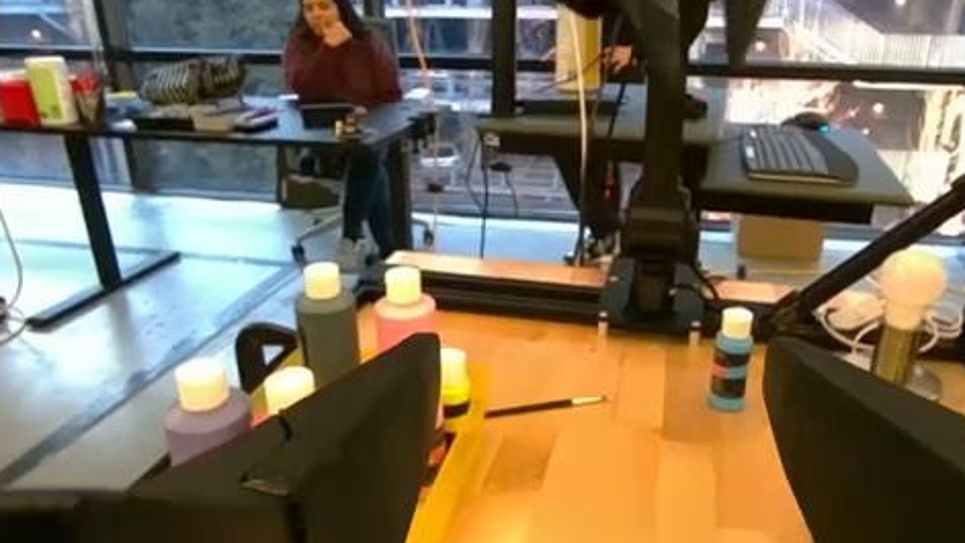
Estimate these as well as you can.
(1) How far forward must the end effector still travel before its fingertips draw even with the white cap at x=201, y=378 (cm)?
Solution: 24 cm
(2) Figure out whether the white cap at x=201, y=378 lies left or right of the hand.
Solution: left
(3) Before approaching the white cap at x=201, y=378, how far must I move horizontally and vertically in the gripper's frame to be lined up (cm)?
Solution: left: 21 cm and down: 15 cm
